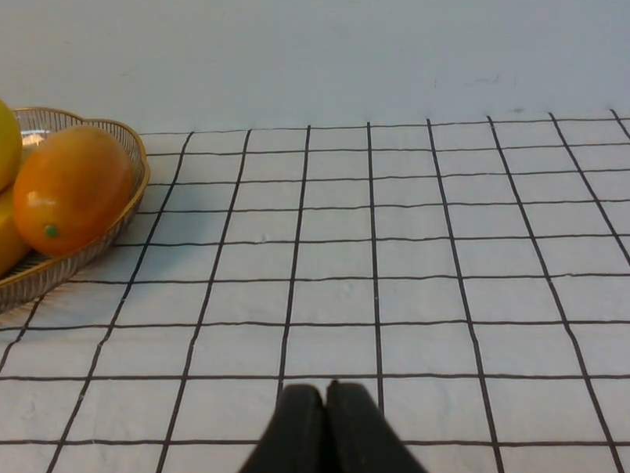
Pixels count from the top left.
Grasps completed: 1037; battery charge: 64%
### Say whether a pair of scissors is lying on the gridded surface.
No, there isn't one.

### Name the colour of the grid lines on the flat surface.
Black

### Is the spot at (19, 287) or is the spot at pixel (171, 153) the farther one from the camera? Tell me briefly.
The spot at pixel (171, 153), by depth.

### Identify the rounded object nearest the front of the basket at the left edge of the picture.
An orange-coloured fruit

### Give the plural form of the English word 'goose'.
The plural of 'goose' is 'geese'.

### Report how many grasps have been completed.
1037 grasps have been completed.

